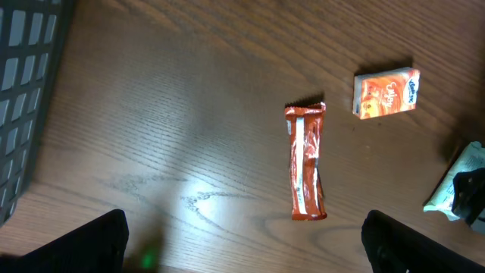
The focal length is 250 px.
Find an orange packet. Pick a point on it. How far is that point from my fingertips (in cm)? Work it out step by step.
Where the fingertips would meet: at (241, 224), depth ≈ 9.5 cm
Orange packet: at (386, 89), depth ≈ 29.6 cm
Ahead = object depth - fingertip depth = 29.6 - 9.5 = 20.1 cm
Right of the fingertips ≈ 17.4 cm
Down from the fingertips ≈ -9.1 cm
Straight-line distance = √(ahead² + right² + down²) = √(20.1² + 17.4² + (-9.1)²) = 28.1 cm
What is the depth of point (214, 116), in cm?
31.9
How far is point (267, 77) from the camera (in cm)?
30.9
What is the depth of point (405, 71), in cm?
29.5
